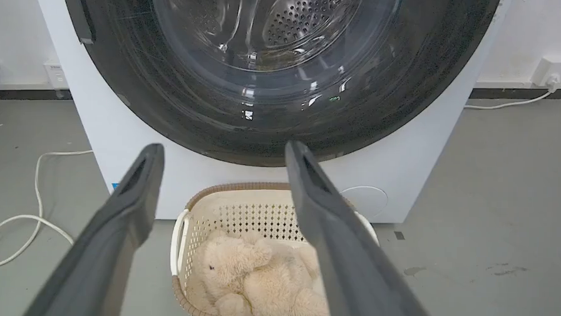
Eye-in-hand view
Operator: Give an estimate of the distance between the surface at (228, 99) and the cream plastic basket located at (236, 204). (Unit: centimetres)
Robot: 22.1 cm
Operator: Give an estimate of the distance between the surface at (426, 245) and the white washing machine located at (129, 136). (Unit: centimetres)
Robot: 63.1 cm
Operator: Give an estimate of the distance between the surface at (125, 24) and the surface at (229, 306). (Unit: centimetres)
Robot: 42.8 cm
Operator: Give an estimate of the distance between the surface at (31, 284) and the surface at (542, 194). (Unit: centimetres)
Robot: 116.9 cm
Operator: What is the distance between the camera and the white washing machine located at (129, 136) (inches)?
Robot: 19.1 in
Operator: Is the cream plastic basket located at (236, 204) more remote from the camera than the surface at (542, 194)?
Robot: no
